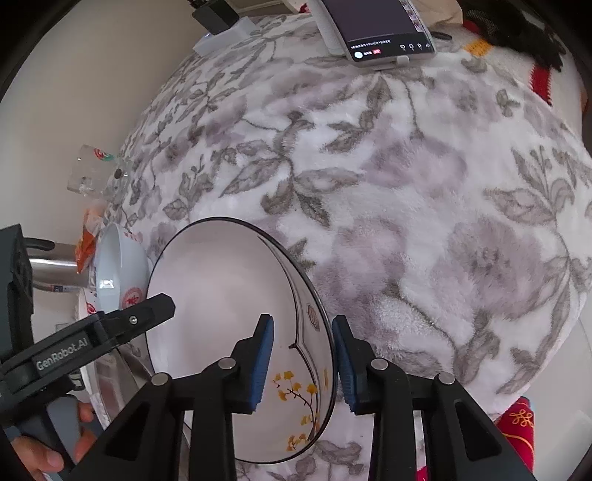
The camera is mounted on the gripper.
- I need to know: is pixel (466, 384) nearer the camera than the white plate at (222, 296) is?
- yes
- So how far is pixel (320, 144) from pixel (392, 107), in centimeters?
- 6.0 centimeters
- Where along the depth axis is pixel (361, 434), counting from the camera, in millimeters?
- 113 millimeters
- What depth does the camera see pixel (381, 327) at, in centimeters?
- 11.8 centimeters
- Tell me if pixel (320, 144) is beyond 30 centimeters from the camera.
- no
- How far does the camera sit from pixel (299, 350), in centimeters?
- 13.1 centimeters
